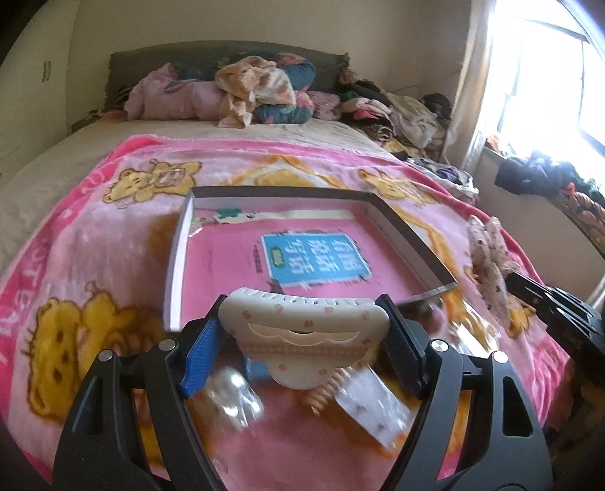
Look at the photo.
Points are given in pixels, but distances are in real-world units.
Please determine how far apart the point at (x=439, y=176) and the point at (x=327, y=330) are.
1.51m or so.
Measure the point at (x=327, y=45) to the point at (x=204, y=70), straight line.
Straight line: 1.13m.
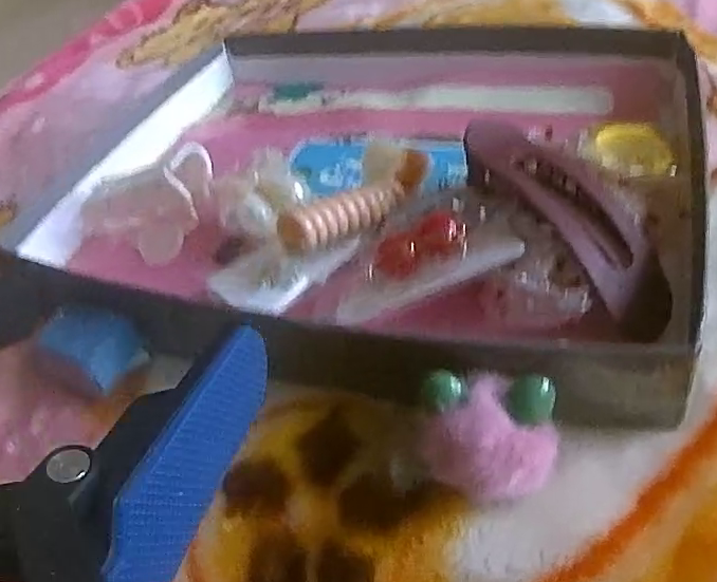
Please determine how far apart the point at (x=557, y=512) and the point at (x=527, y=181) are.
0.11m or so.
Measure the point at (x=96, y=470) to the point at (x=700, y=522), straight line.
Straight line: 0.15m.
